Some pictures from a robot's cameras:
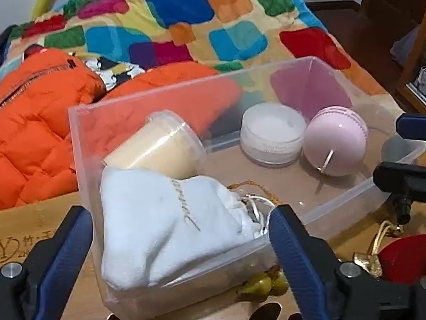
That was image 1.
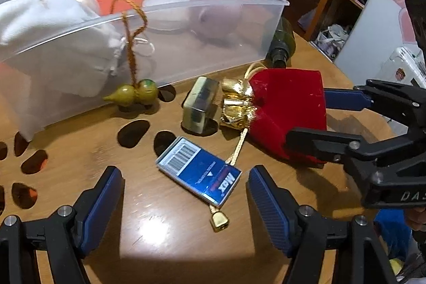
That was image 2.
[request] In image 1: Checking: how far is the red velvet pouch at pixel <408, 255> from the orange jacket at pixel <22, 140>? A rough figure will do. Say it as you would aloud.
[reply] forty centimetres
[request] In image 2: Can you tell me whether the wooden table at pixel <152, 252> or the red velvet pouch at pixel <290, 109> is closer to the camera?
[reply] the wooden table
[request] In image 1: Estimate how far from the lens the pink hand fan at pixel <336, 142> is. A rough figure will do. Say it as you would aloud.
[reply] twenty-three centimetres
